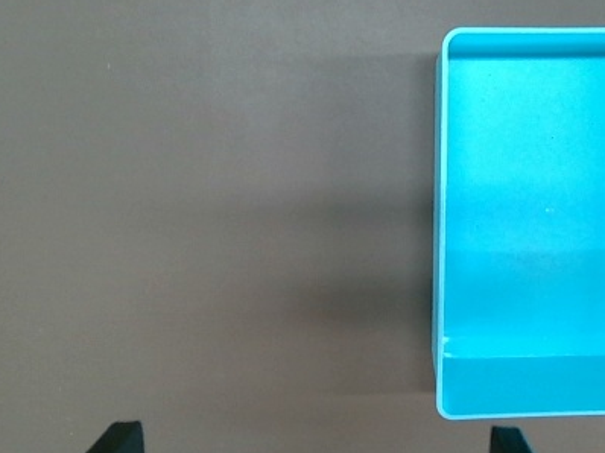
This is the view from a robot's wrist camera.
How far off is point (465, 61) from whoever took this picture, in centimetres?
52.3 centimetres
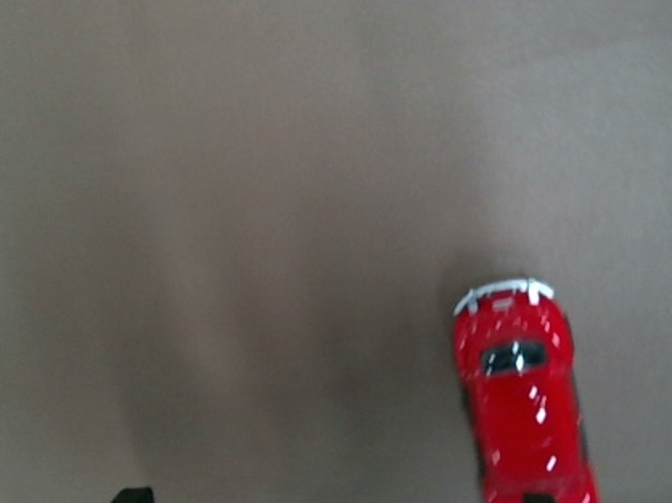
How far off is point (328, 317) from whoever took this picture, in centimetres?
26.9 centimetres
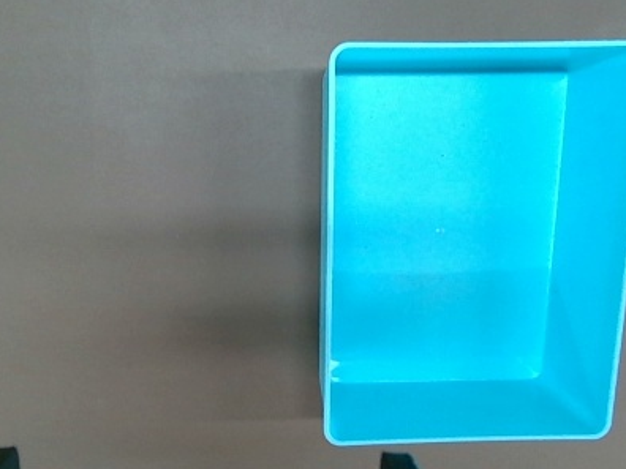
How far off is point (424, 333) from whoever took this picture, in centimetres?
60.2 centimetres
